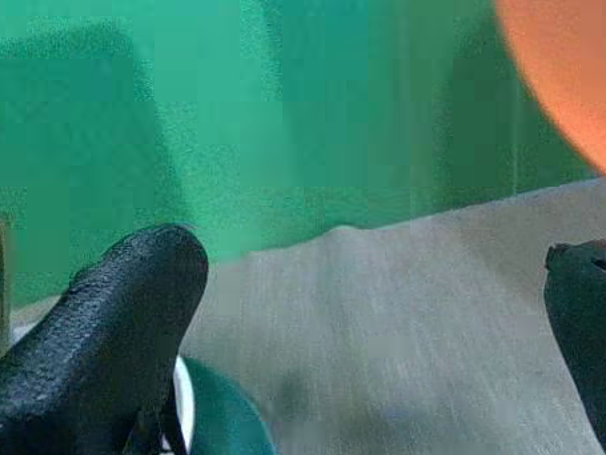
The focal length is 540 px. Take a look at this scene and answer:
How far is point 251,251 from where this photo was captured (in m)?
0.401

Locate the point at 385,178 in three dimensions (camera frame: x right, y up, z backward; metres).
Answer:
(0.059, 0.035, -0.387)

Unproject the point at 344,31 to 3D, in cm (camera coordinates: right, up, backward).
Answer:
(2.6, 12.3, -33.5)

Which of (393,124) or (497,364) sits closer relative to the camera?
(497,364)

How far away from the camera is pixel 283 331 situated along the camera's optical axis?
1.045 feet

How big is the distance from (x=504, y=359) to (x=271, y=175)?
192 mm

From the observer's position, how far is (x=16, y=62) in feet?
1.061

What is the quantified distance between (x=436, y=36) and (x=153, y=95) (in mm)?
184

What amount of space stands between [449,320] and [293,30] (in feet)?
0.646

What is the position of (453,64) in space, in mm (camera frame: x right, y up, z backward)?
(100, 108, -353)

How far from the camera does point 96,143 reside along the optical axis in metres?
0.352

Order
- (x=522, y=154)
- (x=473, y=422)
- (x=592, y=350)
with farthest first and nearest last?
(x=522, y=154)
(x=473, y=422)
(x=592, y=350)

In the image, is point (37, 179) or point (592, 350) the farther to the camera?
point (37, 179)

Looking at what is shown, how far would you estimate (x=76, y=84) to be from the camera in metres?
0.333

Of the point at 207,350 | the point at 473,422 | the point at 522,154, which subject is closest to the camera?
the point at 473,422

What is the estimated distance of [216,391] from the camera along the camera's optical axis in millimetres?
251

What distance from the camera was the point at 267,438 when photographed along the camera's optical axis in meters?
0.226

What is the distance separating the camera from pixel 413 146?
0.378 m

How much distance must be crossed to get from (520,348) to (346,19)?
21.6cm

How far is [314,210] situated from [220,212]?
0.220 ft

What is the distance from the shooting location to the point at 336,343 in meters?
0.300
